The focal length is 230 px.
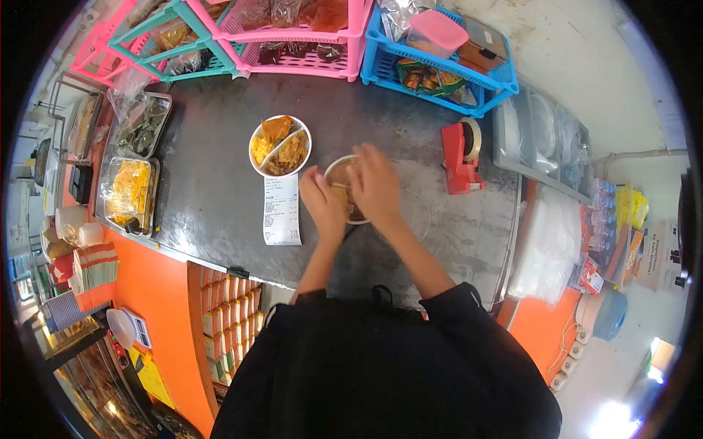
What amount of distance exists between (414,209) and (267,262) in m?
0.36

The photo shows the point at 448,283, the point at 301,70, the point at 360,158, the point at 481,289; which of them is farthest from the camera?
the point at 481,289

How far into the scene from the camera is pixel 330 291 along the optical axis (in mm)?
480

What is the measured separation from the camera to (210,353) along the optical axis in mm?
702

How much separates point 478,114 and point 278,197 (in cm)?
50.4

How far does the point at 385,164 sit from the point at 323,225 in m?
0.15

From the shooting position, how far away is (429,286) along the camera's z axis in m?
0.34

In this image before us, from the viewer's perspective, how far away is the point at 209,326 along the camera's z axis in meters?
0.70

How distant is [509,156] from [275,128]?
0.57 m

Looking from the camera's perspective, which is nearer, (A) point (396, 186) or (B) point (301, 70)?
(A) point (396, 186)

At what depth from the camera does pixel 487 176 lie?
1.615ft

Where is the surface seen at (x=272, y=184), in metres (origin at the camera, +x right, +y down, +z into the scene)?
(-0.178, -0.092, 0.476)

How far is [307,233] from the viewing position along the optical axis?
49.3 cm

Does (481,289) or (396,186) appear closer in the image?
(396,186)

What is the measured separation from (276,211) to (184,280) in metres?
0.36

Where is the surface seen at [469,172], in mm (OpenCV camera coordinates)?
(249, -112, 421)

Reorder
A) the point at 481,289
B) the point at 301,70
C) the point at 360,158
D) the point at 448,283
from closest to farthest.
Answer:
the point at 448,283 < the point at 360,158 < the point at 301,70 < the point at 481,289

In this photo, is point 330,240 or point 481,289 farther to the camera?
point 481,289

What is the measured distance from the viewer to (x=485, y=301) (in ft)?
1.69

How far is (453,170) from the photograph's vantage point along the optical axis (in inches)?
17.94

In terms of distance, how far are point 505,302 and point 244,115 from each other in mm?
888

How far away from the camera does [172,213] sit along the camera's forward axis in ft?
1.56

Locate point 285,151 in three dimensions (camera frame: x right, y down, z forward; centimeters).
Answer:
(-12.5, -13.9, 39.4)
